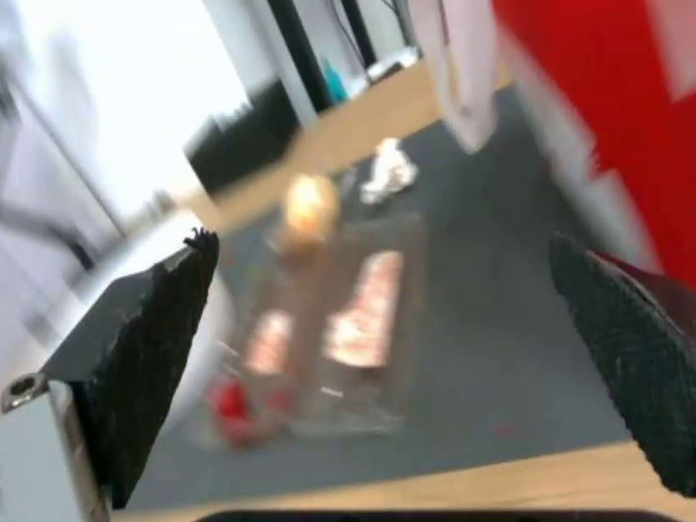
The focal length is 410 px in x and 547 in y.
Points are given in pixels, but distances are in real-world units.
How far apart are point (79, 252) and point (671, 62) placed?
1108mm

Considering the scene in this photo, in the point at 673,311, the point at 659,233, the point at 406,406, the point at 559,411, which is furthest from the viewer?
the point at 406,406

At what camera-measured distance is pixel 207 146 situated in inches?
31.85

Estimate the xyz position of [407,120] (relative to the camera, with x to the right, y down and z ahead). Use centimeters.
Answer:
(9.3, -16.6, 63.5)

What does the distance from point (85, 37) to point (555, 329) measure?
102.6 cm

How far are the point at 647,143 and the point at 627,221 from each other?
0.143 feet

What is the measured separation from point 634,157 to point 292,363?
1.025 ft

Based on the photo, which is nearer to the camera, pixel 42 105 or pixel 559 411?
pixel 559 411

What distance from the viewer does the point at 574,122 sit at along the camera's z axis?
190 millimetres

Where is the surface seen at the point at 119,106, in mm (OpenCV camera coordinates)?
(-539, -275, 962)

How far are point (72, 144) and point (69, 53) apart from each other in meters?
0.20

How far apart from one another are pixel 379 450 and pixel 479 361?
8.9 cm

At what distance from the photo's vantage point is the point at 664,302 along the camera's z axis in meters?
0.09

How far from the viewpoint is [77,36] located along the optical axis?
89.2 cm

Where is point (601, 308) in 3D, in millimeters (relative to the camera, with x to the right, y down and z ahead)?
(64, 9, 102)

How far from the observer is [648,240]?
0.19m

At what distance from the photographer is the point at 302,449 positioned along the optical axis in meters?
0.34

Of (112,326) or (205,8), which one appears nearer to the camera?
(112,326)

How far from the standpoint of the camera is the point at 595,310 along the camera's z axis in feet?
0.34

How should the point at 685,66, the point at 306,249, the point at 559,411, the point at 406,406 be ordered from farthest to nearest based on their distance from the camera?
the point at 306,249, the point at 406,406, the point at 559,411, the point at 685,66

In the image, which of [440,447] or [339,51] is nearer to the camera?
[440,447]

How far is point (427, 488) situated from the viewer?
268mm

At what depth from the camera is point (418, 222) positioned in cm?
44.5
